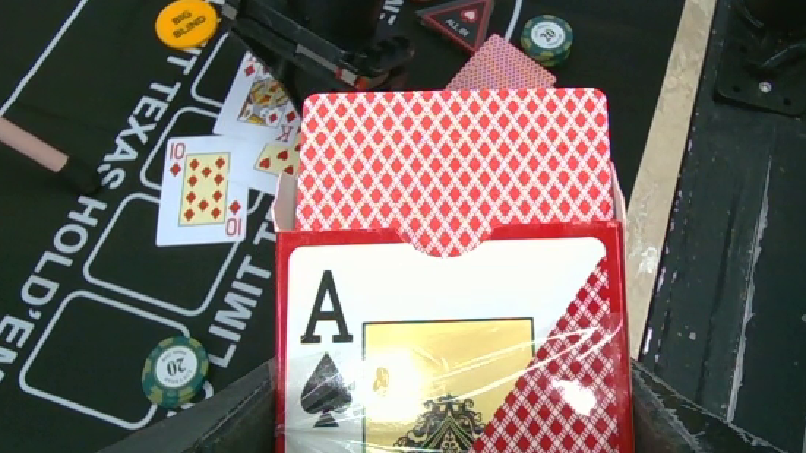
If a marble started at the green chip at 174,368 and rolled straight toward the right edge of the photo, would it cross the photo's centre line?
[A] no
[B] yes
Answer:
B
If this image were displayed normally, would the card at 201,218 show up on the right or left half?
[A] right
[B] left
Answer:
B
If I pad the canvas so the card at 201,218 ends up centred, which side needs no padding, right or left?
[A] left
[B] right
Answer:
B
